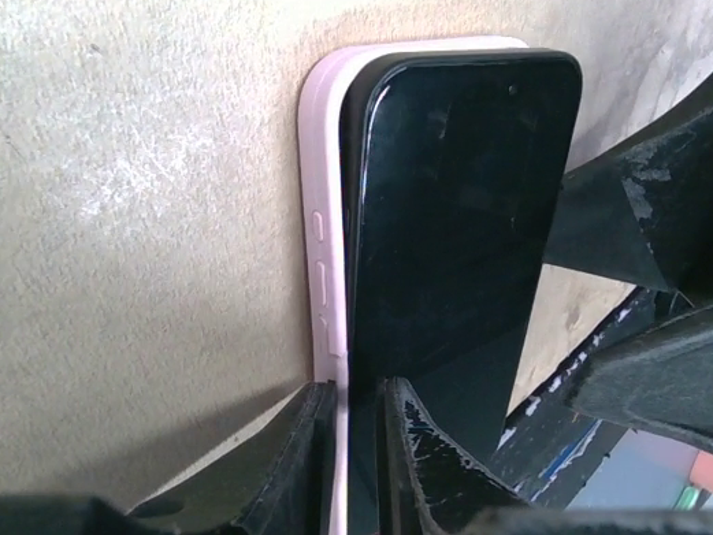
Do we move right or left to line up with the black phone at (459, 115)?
Right
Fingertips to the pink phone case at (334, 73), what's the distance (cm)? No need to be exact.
8 centimetres
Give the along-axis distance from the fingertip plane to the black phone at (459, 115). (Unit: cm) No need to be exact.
4 centimetres
